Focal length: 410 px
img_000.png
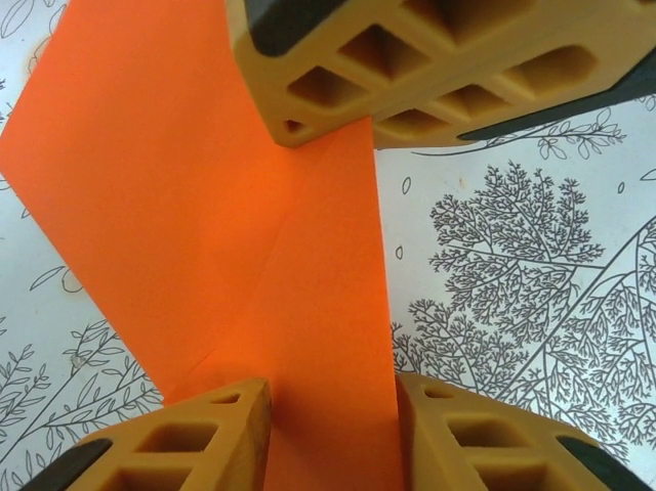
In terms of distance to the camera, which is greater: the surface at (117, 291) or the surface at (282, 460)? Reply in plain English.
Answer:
I'd go with the surface at (117, 291).
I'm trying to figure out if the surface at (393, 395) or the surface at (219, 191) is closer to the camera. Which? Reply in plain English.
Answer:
Going with the surface at (393, 395).
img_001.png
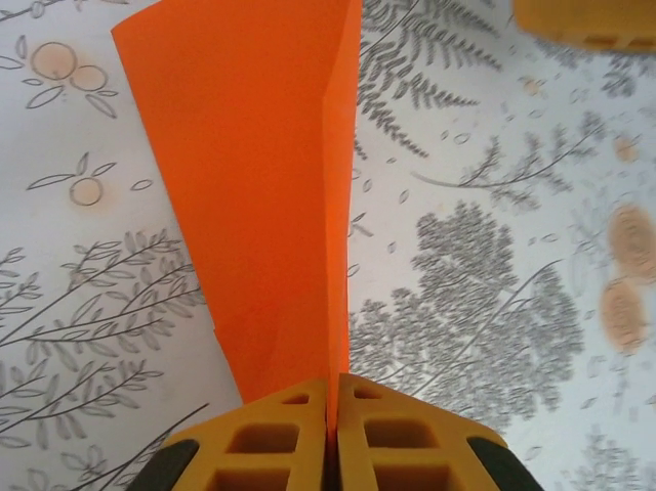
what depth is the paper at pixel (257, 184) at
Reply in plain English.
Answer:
The paper at pixel (257, 184) sits about 130 millimetres away.
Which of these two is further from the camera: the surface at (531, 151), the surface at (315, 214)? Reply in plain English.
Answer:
The surface at (531, 151), I'd say.
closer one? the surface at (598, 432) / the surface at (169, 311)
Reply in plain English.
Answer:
Going with the surface at (169, 311).
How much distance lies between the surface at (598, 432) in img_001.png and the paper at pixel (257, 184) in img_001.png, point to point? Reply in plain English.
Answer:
approx 166 millimetres
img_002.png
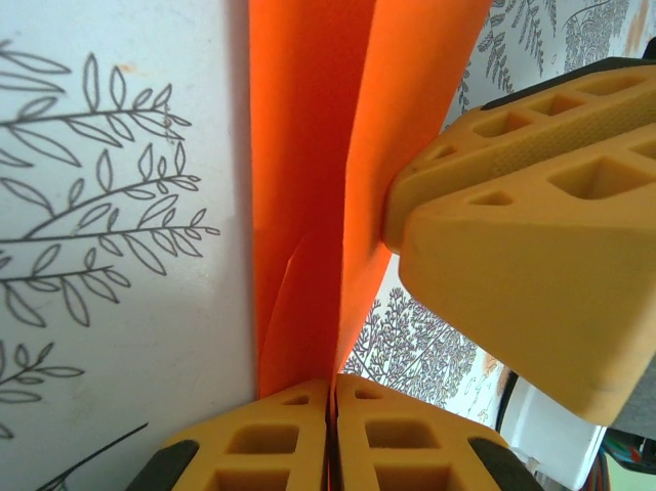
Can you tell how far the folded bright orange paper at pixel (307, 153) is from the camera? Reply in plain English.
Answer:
Close to 72 millimetres.
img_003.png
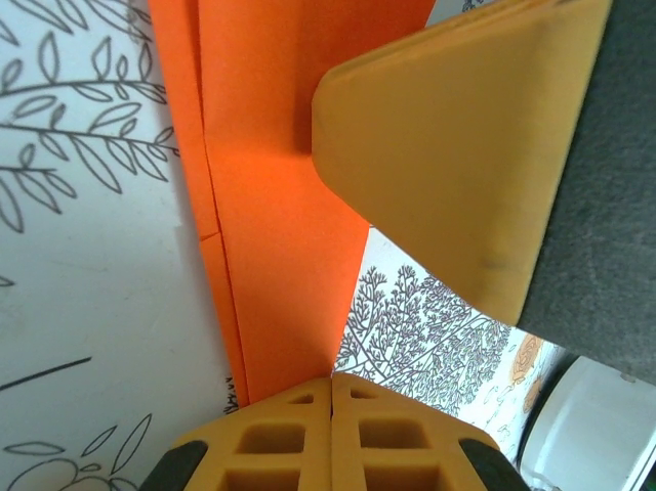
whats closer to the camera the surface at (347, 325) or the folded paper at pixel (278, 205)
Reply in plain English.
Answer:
The folded paper at pixel (278, 205) is nearer the lens.
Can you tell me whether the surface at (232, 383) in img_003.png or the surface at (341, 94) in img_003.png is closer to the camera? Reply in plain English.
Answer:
The surface at (341, 94) in img_003.png, by the look of it.
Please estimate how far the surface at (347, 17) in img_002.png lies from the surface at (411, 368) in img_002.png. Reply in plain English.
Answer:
Around 107 millimetres, point to point.
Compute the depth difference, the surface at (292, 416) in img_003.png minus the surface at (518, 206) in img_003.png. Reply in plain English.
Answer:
30 millimetres more distance.
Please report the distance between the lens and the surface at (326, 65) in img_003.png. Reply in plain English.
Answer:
That's 67 millimetres.
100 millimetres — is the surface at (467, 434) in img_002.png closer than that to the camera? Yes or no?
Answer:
yes
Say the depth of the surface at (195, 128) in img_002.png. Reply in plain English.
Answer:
It's about 60 millimetres away.
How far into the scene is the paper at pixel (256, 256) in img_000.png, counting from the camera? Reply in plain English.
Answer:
Approximately 101 millimetres.
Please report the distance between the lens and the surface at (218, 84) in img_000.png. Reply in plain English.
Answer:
105 millimetres from the camera.
